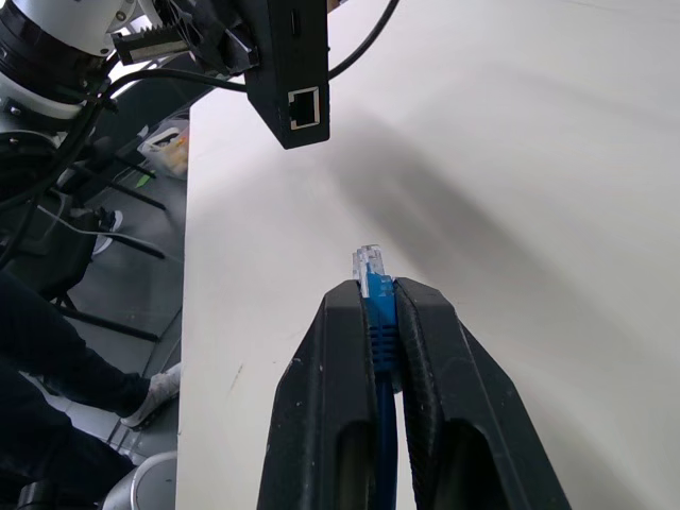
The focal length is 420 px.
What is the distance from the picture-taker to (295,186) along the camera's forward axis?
36.0 centimetres

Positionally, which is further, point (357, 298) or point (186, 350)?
point (186, 350)

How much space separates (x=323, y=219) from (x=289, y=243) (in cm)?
3.1

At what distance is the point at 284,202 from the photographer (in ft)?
1.156

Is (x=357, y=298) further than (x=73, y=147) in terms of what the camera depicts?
No

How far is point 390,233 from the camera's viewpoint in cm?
27.5

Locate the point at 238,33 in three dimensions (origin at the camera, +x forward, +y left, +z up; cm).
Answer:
(15.2, 3.5, 8.1)

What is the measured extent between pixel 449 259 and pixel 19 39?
0.899 feet

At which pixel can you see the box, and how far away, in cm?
[284, 69], 14.4 cm

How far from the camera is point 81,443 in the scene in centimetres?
87.1

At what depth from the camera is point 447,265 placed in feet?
0.789

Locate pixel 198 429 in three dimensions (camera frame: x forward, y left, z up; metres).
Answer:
(0.244, 0.080, -0.102)

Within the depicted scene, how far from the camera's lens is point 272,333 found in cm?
26.4

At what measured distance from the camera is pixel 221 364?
26.7 cm

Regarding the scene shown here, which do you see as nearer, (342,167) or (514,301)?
(514,301)

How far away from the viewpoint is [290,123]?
0.527 feet

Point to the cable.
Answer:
(379, 352)

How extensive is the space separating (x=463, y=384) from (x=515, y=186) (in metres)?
0.216

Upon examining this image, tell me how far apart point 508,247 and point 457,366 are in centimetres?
18.3
